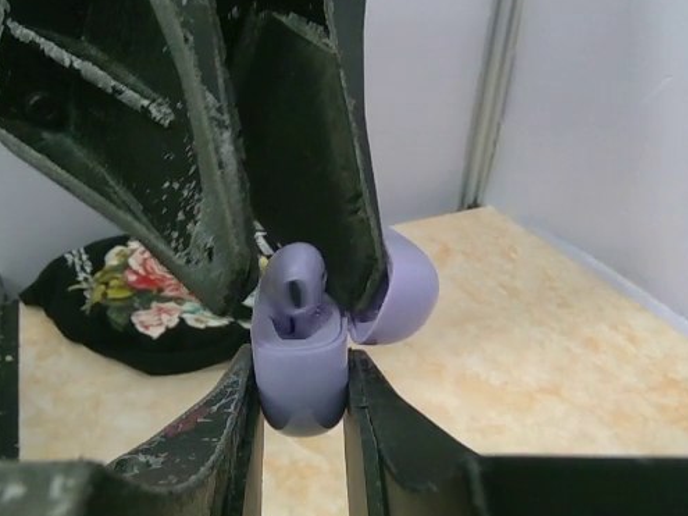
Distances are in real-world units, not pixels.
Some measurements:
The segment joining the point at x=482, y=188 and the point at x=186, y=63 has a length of thirty-five inches.
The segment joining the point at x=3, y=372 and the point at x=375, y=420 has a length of twenty-three inches.
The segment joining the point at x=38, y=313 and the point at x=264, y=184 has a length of twenty-three inches.
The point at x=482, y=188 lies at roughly thirty-seven inches from the camera.
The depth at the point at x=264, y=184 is five inches.
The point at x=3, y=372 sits twenty-one inches from the camera.
